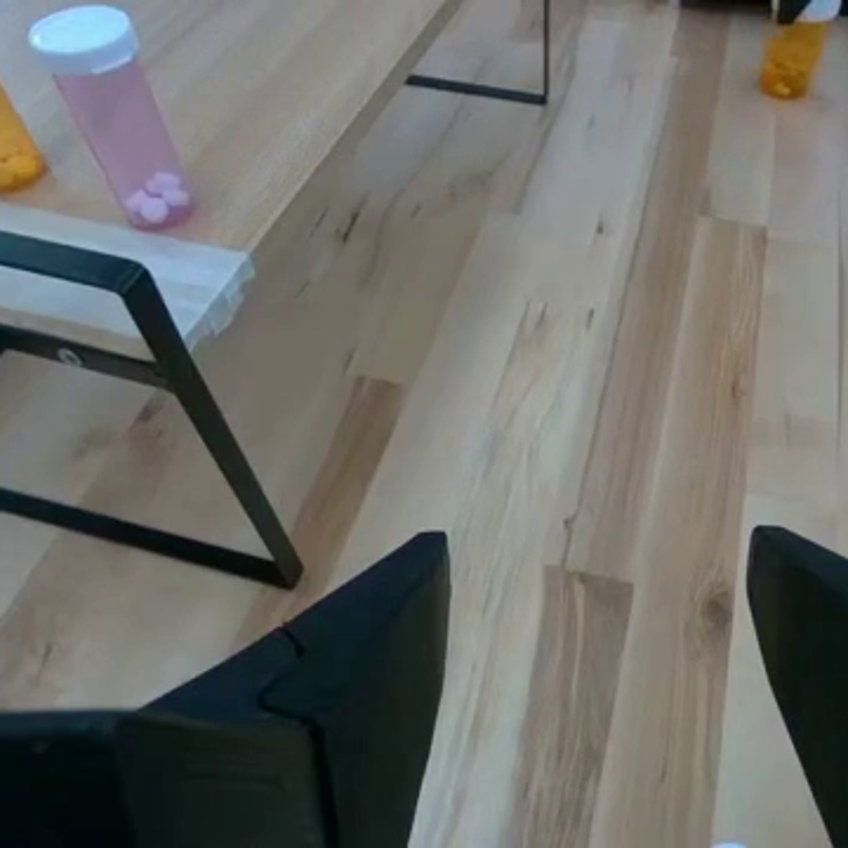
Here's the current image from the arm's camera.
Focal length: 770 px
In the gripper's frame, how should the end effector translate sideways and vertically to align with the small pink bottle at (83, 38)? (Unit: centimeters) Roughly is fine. left 13, then up 9
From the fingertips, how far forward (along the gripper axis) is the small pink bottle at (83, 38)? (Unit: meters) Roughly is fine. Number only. 0.13
